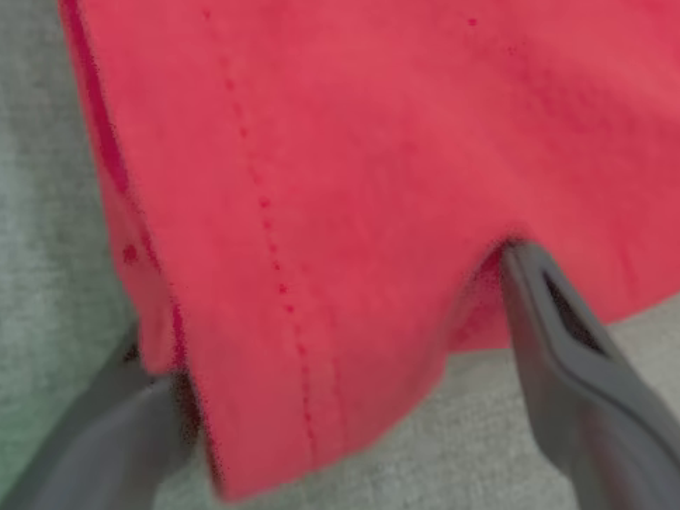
> In the actual world, the surface at 524,472 is how far from the surface at 677,326? Tell me briefly.
6.9 centimetres or so.
> In the actual world, the surface at 79,271 is how far from the surface at 672,83? Tell me briefly.
13.4 centimetres or so.
> In the actual world, the surface at 467,392 is how far from the surface at 641,287? Tell me briefly.
5.1 centimetres or so.
> How far away does the surface at 6,141 sit from the point where this was shot? Tell me briefly.
It's roughly 8.8 centimetres from the lens.
> Figure out whether the surface at 79,271 or the surface at 524,472 is nearer the camera. Tell me briefly.
The closer one is the surface at 79,271.
> Find the depth of the surface at 641,287. Tell me briefly.
Somewhere near 14.7 centimetres.
